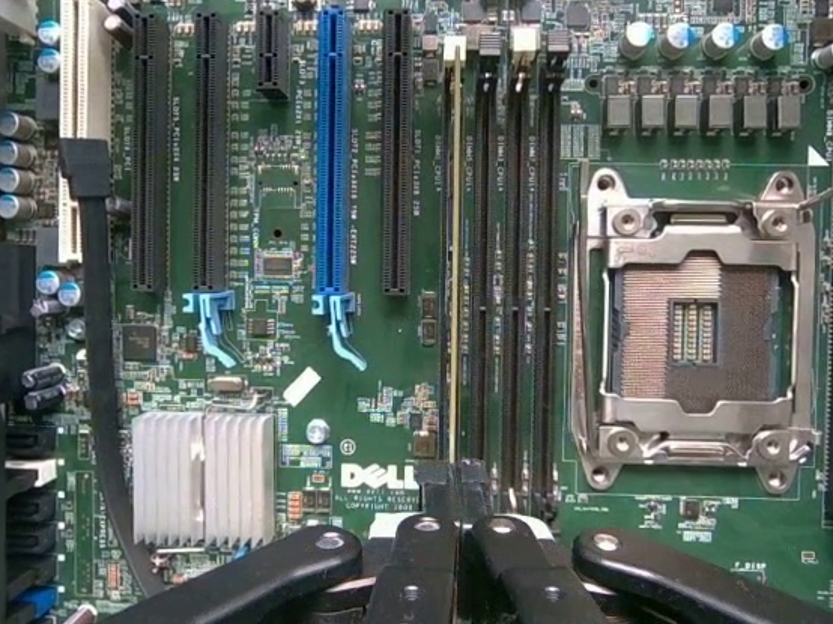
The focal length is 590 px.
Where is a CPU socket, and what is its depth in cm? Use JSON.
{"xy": [692, 372], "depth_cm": 18.8}
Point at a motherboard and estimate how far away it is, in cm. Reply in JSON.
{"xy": [345, 83], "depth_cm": 18.8}
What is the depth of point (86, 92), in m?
0.186
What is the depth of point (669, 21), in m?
0.189
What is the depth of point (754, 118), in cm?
18.2
